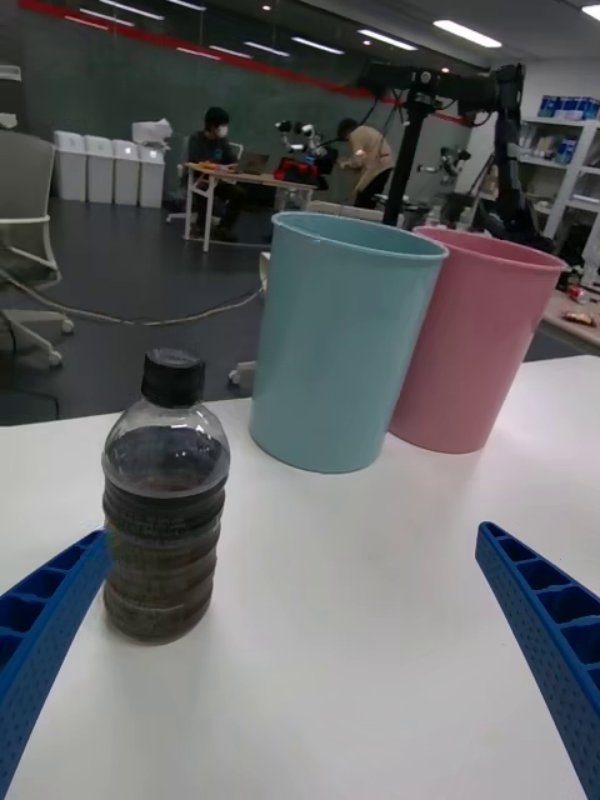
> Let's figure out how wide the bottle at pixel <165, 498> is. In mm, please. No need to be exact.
About 65 mm, judging by the image.
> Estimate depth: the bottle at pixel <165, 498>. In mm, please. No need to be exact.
I'd estimate 246 mm.
